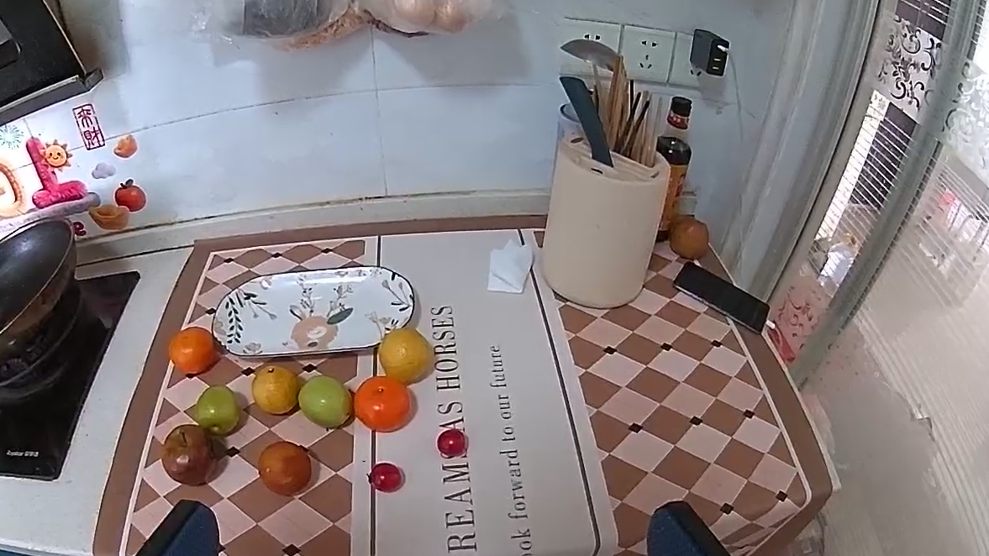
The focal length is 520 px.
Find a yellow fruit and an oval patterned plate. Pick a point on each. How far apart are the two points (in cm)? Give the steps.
Yellow fruit: at (404, 352), depth ≈ 59.0 cm
Oval patterned plate: at (349, 306), depth ≈ 69.8 cm
Difference in the image plane ≈ 10.3 cm
Depth difference = 69.8 - 59.0 = 10.8 cm
Total distance = √(difference in the image plane² + depth difference²) = √(10.3² + 10.8²) = 14.9 cm
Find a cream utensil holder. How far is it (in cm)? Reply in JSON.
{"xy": [605, 212], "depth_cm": 58.4}
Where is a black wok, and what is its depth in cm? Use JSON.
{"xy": [7, 291], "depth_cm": 65.7}
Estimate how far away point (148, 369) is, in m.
0.646
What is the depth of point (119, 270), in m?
0.798
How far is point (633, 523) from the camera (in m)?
0.491
